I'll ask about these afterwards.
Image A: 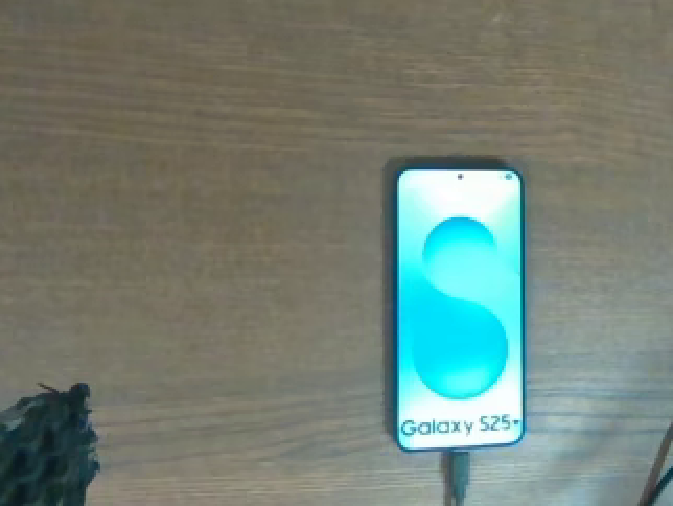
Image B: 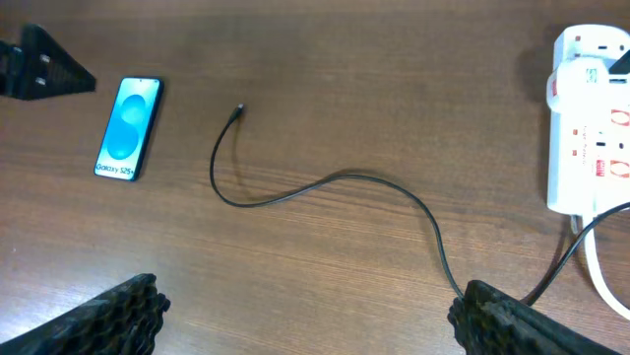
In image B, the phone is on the left.
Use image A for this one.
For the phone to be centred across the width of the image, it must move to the left.
